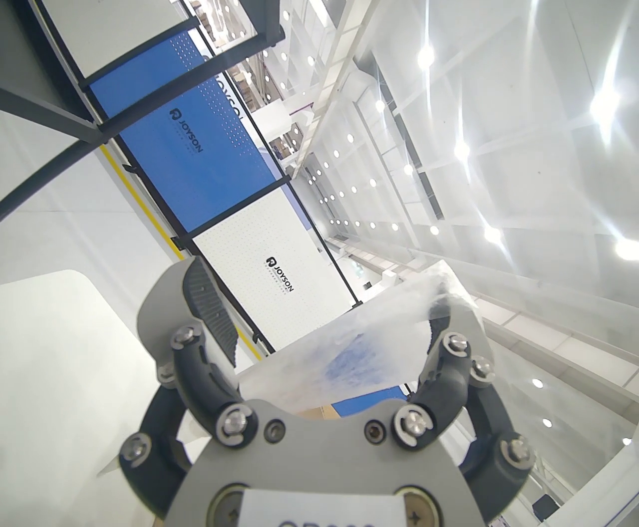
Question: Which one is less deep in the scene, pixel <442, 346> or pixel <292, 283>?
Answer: Pixel <442, 346>

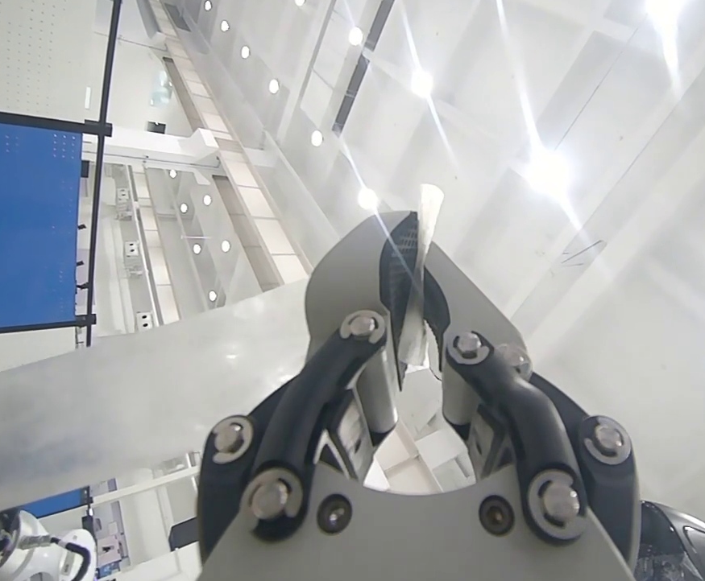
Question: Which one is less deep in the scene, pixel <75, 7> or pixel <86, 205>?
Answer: Pixel <75, 7>

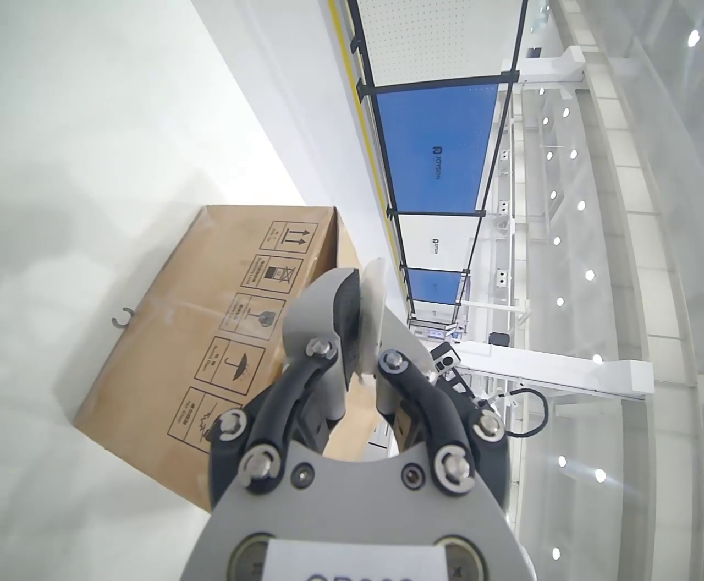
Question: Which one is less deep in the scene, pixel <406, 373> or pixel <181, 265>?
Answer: Pixel <406, 373>

